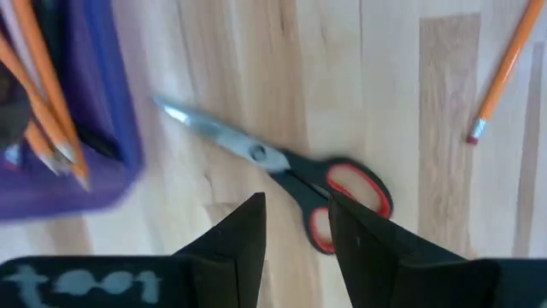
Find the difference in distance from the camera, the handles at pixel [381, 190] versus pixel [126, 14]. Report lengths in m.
0.043 metres.

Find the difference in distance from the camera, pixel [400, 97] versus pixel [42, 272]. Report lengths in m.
0.172 metres.

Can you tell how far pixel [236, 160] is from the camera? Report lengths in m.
0.205 metres.

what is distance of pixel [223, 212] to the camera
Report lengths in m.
0.214 metres.

